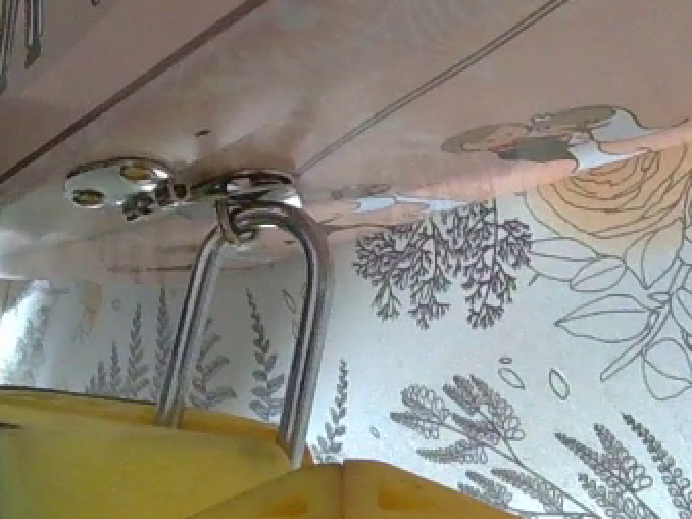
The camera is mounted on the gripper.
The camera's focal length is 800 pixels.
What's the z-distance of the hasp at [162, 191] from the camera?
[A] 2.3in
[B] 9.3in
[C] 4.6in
[C]
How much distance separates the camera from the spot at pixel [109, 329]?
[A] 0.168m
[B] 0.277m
[B]
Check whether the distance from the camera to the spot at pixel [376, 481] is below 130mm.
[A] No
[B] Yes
[B]
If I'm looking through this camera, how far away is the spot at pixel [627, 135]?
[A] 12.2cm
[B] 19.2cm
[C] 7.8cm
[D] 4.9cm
[A]
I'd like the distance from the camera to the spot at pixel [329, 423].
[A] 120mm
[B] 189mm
[B]
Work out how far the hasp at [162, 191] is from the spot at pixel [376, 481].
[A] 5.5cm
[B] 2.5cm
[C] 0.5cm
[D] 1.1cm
[A]
